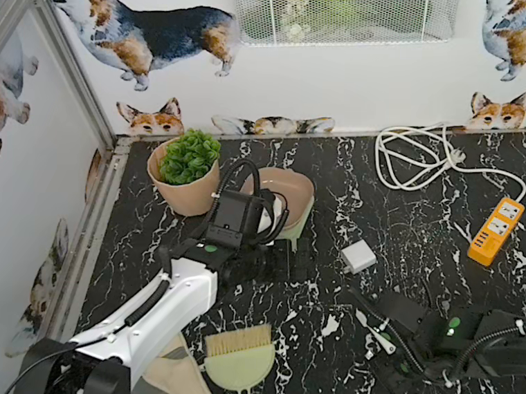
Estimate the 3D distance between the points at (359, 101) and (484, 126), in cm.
32.4
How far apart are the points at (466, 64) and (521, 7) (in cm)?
16.1
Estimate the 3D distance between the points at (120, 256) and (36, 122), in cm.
29.9
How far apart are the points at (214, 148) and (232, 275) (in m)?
0.44
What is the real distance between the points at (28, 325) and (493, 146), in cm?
103.9
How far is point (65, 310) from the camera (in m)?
0.99
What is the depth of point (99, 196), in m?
1.18
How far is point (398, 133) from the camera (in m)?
1.24
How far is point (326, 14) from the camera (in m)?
0.89
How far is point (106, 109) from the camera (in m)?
1.21
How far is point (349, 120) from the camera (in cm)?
126.0
